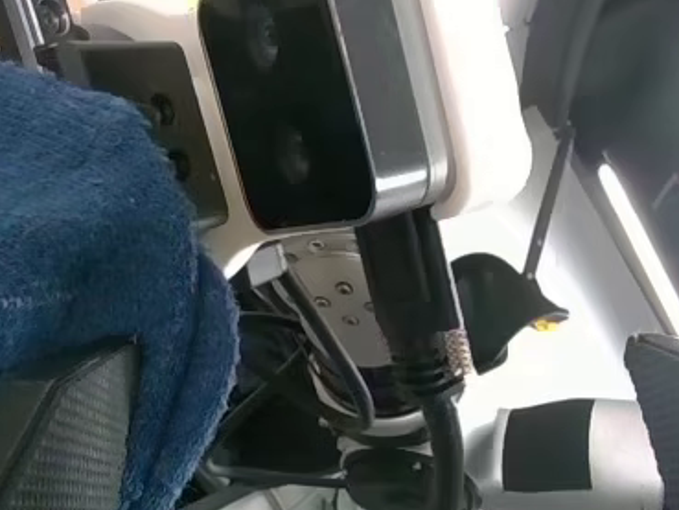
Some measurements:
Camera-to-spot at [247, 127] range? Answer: 4.5 inches
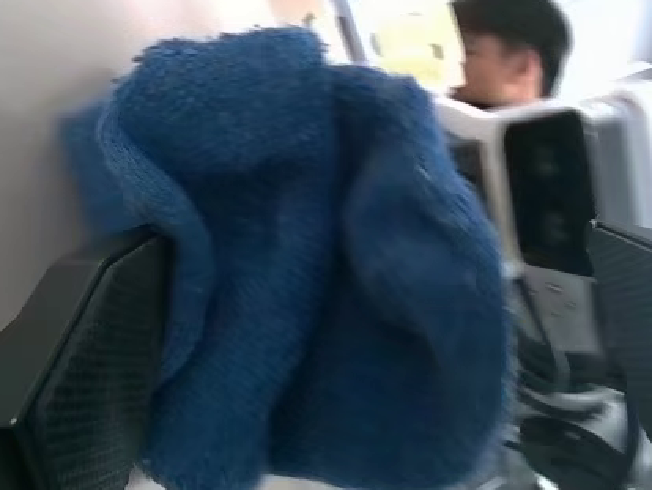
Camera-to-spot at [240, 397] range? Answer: 3.9 inches
